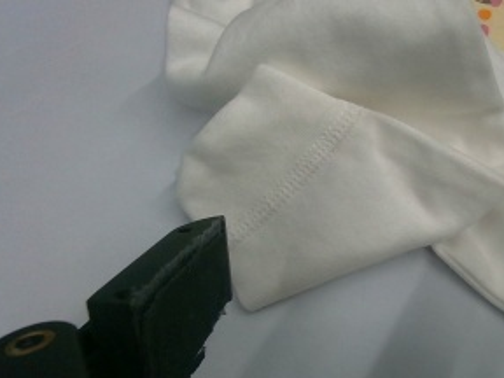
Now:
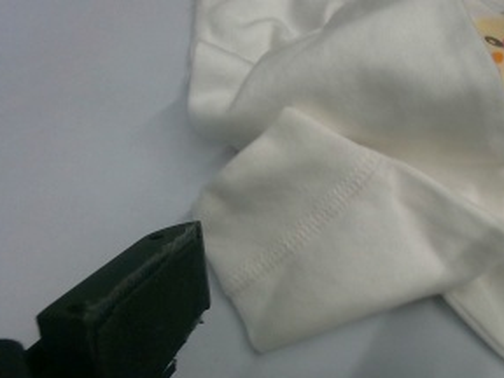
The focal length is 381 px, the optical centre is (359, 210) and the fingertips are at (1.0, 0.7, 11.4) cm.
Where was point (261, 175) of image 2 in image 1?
[240, 135]
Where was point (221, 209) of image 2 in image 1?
[203, 172]
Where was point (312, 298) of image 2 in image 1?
[298, 254]
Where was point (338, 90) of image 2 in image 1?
[312, 43]
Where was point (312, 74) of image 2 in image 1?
[284, 28]
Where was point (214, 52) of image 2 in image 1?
[188, 16]
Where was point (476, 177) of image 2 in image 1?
[461, 127]
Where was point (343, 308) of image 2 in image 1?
[330, 263]
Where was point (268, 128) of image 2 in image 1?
[244, 87]
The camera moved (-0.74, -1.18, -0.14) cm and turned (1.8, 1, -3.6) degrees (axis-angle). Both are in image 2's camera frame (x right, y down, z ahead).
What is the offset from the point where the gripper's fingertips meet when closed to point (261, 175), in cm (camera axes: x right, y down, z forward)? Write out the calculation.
Same point in image 1: (240, 135)
Lens distortion: small
Corrected for the turn = (240, 135) rotated by (-1.8, -1, 3.6) degrees = (238, 139)
Disparity in y = 139 - 175 = -36 px
Pixels from centre = 139 - 210 = -71 px
Depth = (focal length * move down - pixels from centre * move ahead) / disparity = (381 * (-1.18) - (-71) * (-0.14)) / (-36) = (-449.58 - 9.94) / (-36) = -459.52 / (-36) = 12.8 cm
Right of the camera = (x - centre x) * depth / focal length = (261 - 359) * 12.8 / 381 = -3.3 cm
Down from the camera = (y - centre y) * depth / focal length = (175 - 210) * 12.8 / 381 = -1.2 cm
From the fingertips = (right, down, depth) - fingertips = (-3.3, -1.2, 12.8) - (1.0, 0.7, 11.4) = (-4.3, -1.9, 1.4) cm
If I closed now, would that point be between the fingertips? no
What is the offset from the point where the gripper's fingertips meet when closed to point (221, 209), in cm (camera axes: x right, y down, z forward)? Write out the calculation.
Same point in image 1: (203, 172)
Lens distortion: small
Corrected for the turn = (203, 172) rotated by (-1.8, -1, 3.6) degrees = (198, 174)
Disparity in y = 174 - 209 = -35 px
Pixels from centre = 174 - 210 = -36 px
Depth = (focal length * move down - pixels from centre * move ahead) / disparity = (381 * (-1.18) - (-36) * (-0.14)) / (-35) = (-449.58 - 5.04) / (-35) = -454.62 / (-35) = 13.0 cm
Right of the camera = (x - centre x) * depth / focal length = (221 - 359) * 13.0 / 381 = -4.7 cm
Down from the camera = (y - centre y) * depth / focal length = (209 - 210) * 13.0 / 381 = 0.0 cm
From the fingertips = (right, down, depth) - fingertips = (-4.7, 0.0, 13.0) - (1.0, 0.7, 11.4) = (-5.7, -0.7, 1.6) cm
If I closed now, would that point be between the fingertips? no
